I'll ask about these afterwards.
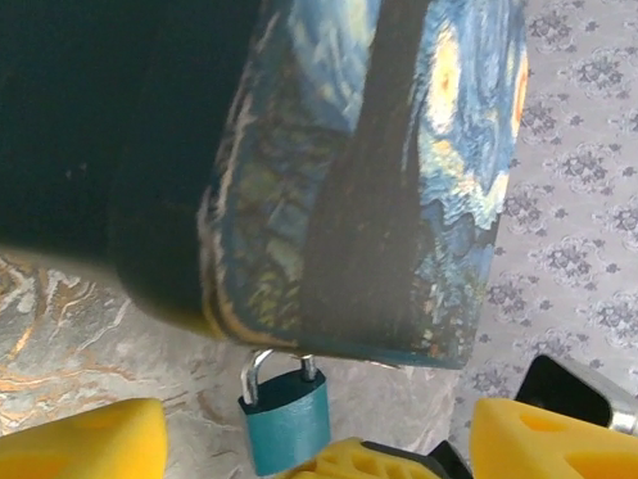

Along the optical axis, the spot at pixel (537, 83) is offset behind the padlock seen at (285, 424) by 51.1 cm.
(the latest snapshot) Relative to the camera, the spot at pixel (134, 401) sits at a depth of 8.6 cm.
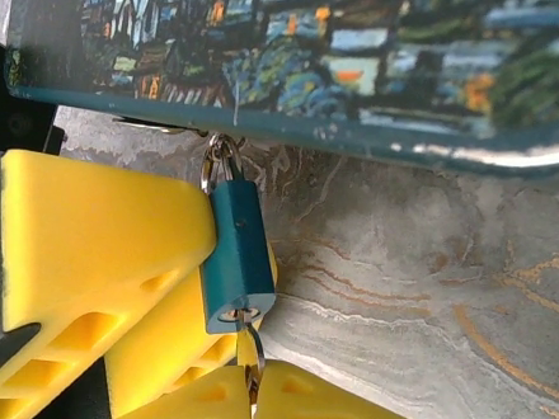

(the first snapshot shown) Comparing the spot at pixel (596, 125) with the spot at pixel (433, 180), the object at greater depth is the spot at pixel (596, 125).
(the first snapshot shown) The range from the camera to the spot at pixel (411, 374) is 41.5 cm.
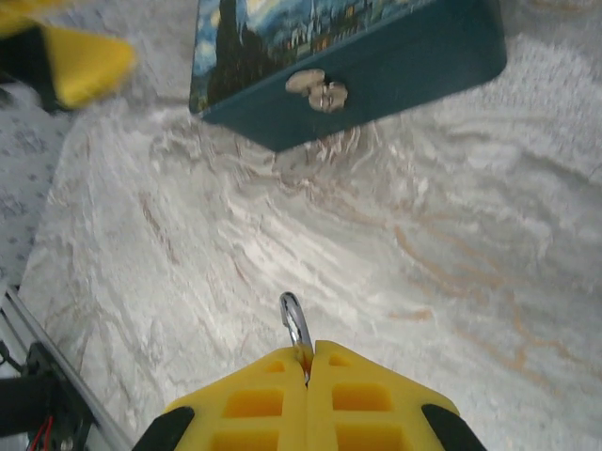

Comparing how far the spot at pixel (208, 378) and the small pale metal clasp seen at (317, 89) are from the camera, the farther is the spot at pixel (208, 378).
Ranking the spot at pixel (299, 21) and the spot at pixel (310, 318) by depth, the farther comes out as the spot at pixel (310, 318).
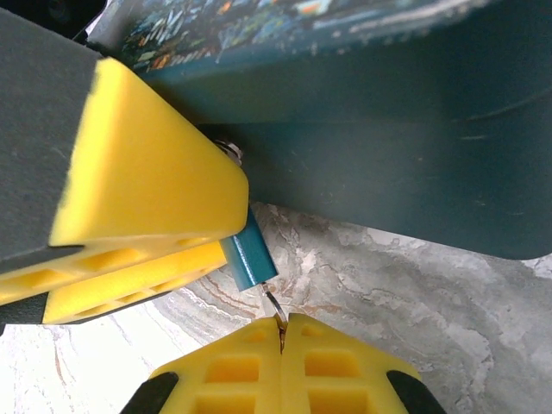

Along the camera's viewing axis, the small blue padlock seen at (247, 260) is 8.0 cm out.
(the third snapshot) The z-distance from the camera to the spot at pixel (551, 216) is 16.5 cm.
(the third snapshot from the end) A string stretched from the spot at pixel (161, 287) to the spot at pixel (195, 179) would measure 11.1 cm.
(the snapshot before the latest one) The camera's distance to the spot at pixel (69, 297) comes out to 47.3 cm.
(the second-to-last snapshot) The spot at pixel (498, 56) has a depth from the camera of 18.1 cm.
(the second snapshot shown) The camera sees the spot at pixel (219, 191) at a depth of 9.8 cm.
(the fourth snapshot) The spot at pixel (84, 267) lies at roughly 6.1 cm from the camera.
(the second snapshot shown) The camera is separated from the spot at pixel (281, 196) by 16.2 cm.
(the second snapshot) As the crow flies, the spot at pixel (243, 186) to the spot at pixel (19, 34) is 8.8 cm.
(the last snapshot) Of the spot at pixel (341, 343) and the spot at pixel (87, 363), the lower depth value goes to the spot at pixel (341, 343).
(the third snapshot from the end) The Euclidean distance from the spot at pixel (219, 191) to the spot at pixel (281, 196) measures 6.5 cm.
